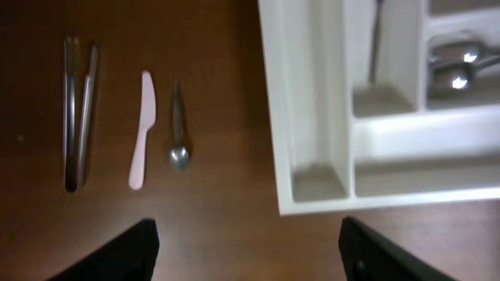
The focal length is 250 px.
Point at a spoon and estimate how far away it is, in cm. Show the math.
Position in the image: (177, 153)
Endpoints: (179, 85), (179, 169)
Size in the image = 169 - 85 = 84 px
Actual size ≈ 12.5 cm
Distance = focal length · actual size / size in the image = 250 · 12.5 / 84 = 37.2 cm
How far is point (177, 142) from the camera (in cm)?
37.5
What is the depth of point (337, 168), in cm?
34.6
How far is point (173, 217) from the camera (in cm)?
40.2
